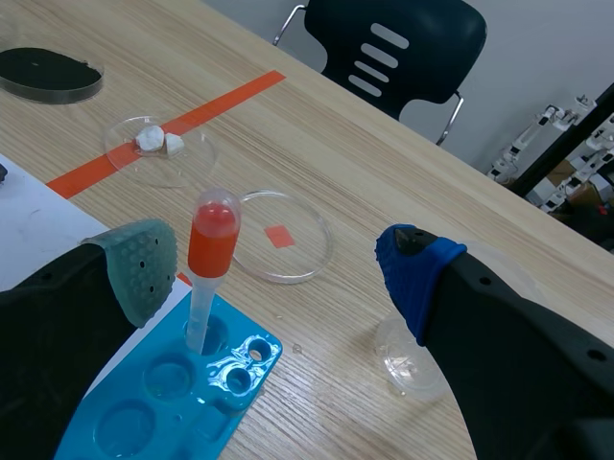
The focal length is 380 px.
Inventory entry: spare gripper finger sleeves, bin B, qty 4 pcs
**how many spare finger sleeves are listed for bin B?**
4 pcs

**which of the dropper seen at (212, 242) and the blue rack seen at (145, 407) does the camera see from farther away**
blue rack

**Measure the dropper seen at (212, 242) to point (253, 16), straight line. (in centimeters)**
118.9

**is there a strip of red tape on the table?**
Yes, there is.

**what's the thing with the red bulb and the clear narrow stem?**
It's a dropper, or transfer pipette.

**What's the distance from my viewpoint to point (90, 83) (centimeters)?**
34.0

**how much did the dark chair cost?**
I can't tell the chair's price from a photo.

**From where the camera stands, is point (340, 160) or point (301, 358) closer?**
point (301, 358)

